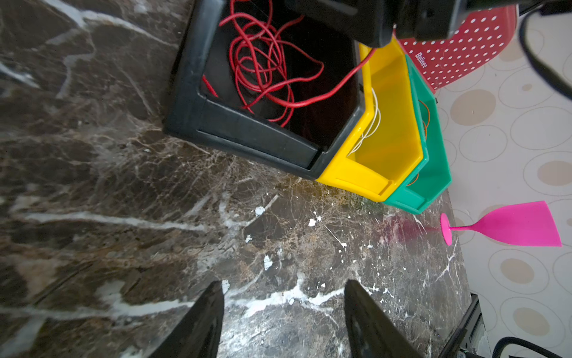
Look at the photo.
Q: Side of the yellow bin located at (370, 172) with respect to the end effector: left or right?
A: Right
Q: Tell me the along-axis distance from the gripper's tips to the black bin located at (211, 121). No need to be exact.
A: ~5 cm
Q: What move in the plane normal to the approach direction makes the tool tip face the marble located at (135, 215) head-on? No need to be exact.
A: 8 cm to the left and 2 cm up
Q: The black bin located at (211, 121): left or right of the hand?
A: Left
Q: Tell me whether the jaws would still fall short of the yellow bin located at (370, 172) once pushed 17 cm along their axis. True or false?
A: False
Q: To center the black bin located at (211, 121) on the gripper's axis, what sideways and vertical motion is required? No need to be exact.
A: 4 cm to the left and 6 cm up
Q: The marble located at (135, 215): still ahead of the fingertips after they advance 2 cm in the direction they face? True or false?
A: True
